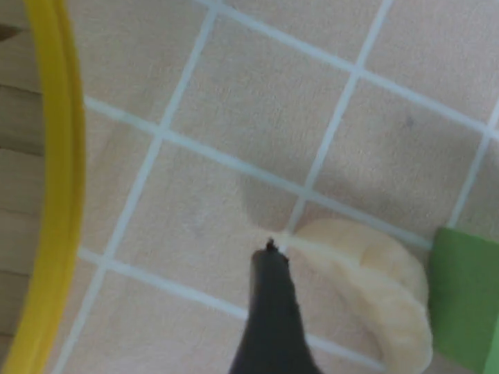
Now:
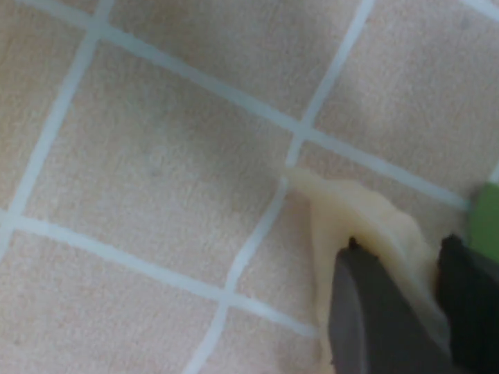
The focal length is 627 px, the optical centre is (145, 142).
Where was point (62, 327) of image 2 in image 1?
[141, 341]
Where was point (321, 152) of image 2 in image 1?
[318, 209]
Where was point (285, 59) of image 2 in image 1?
[288, 146]
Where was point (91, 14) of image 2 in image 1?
[158, 124]
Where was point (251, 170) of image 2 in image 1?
[269, 224]
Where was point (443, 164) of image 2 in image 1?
[410, 215]
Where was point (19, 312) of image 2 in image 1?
[111, 329]
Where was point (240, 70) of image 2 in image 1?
[257, 154]
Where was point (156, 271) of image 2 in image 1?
[206, 299]
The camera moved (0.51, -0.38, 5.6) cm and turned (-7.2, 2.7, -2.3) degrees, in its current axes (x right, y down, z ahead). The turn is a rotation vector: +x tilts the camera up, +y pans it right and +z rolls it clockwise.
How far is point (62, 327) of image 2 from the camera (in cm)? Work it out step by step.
Match in image 1: (141, 341)
Lens distortion: small
Without the rotation = (141, 341) rotated by (7.2, -2.7, 2.3) degrees = (106, 257)
Shift in y = 257 - 327 = -70 px
Pixels from centre = 257 - 142 = 115 px
Depth = (focal length * move down - pixels from centre * move ahead) / shift = (627 * (-0.38) - 115 * 5.6) / (-70) = (-238.26 - 644) / (-70) = -882.26 / (-70) = 12.6 cm
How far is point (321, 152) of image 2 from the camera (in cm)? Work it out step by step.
Match in image 1: (318, 209)
Lens distortion: small
Without the rotation = (318, 209) rotated by (7.2, -2.7, 2.3) degrees = (284, 136)
Shift in x = 284 - 321 = -37 px
Pixels from centre = 284 - 145 = 139 px
Depth = (focal length * move right - pixels from centre * move ahead) / shift = (627 * 0.51 - 139 * 5.6) / (-37) = (319.77 - 778.4) / (-37) = -458.63 / (-37) = 12.4 cm
